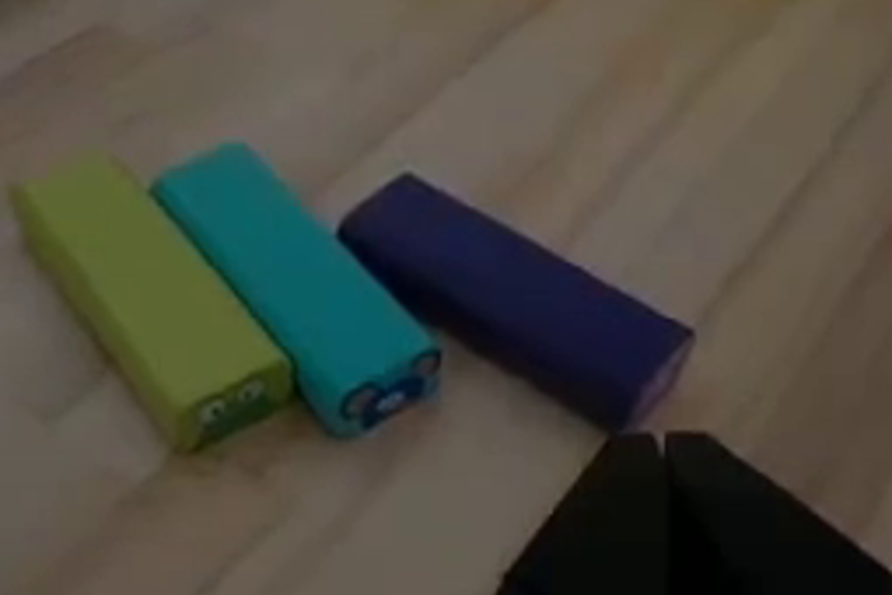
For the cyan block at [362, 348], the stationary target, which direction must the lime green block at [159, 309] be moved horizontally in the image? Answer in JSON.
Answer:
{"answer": "right"}
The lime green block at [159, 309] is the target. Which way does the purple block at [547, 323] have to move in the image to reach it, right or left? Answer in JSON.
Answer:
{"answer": "left"}
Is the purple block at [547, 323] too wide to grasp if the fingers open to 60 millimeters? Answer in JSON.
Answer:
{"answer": false}
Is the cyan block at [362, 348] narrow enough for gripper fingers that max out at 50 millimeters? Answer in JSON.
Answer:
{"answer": true}
